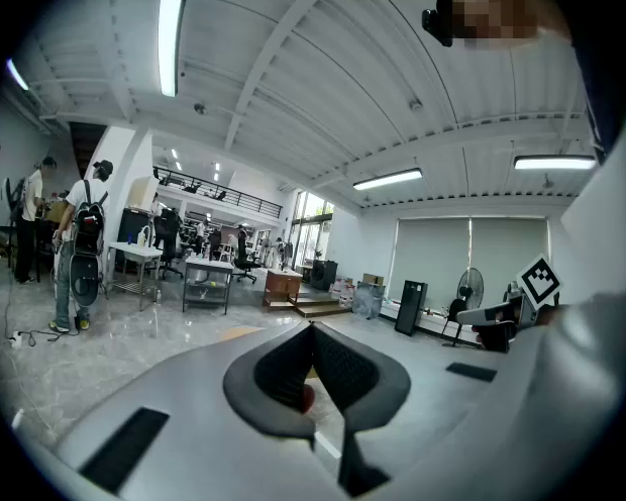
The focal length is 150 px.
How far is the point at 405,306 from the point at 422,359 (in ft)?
3.708

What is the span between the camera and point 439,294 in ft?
9.131

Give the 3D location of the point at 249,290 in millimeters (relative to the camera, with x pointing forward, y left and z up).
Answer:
(2825, 1239, -790)

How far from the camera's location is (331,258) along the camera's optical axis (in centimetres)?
534.9

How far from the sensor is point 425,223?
326.1 cm

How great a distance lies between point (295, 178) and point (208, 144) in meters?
1.791

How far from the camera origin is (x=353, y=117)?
148.5cm

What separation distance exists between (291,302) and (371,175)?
121.15 inches

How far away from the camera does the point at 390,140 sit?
67.80 inches

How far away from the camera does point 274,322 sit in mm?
2362

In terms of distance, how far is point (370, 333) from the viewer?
2.532 m

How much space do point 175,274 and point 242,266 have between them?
146.5 cm

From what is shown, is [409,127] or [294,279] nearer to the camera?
[409,127]

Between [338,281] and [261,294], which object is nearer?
[261,294]

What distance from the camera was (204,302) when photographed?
227.8 cm

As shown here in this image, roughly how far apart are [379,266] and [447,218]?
2088 mm

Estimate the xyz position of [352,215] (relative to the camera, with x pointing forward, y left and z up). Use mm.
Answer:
(4905, -1327, 1158)

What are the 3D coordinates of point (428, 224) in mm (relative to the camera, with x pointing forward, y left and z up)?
(3200, -2836, 621)

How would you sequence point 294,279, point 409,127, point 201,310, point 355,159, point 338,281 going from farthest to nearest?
1. point 338,281
2. point 294,279
3. point 355,159
4. point 201,310
5. point 409,127

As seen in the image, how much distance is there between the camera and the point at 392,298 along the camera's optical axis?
3.609 metres

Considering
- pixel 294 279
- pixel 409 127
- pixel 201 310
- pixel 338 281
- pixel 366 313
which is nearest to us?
pixel 409 127

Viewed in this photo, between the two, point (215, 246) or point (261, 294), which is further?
point (215, 246)

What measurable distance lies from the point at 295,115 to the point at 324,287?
4086mm
